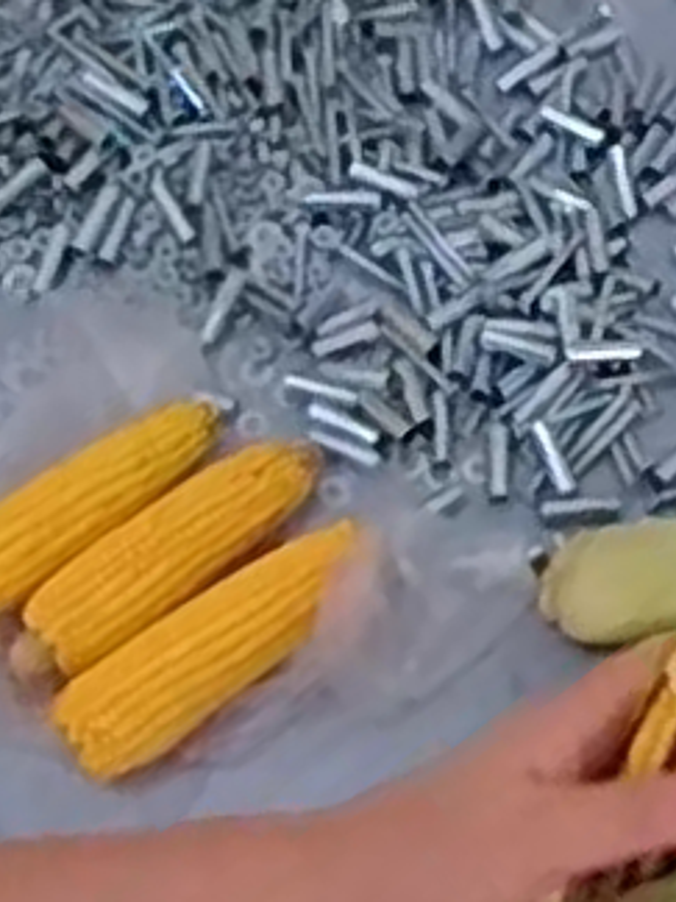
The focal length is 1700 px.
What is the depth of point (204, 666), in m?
0.743
